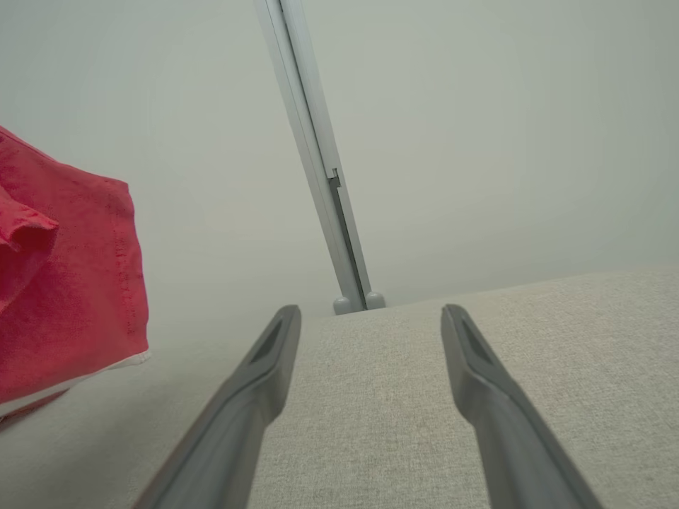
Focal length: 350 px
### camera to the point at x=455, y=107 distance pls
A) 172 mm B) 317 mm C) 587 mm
C

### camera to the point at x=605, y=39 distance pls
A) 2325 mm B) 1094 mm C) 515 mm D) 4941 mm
C

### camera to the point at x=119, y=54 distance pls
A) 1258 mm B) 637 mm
B

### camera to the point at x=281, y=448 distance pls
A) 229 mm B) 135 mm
A

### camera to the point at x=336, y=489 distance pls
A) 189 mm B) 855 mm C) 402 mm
A

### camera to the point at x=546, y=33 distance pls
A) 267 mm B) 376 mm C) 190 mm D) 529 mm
D

